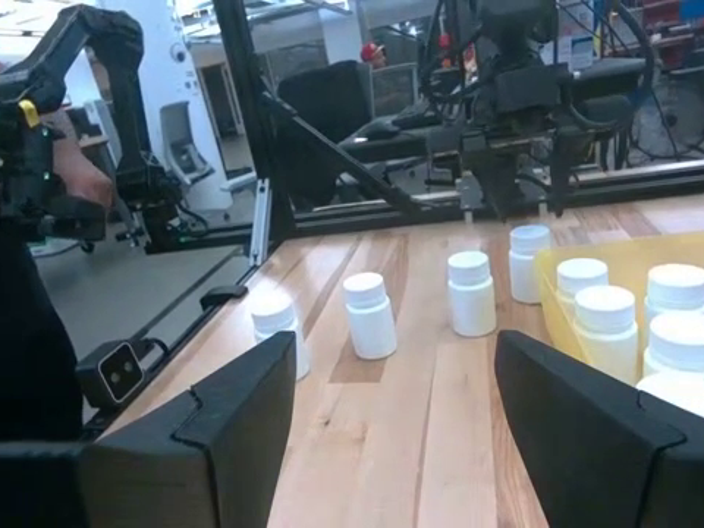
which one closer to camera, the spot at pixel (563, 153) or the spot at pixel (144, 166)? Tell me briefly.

The spot at pixel (563, 153) is closer.

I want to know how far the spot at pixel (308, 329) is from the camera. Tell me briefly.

50.6 cm.

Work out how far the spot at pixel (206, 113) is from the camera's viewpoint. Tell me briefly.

Depth: 403.2 cm.

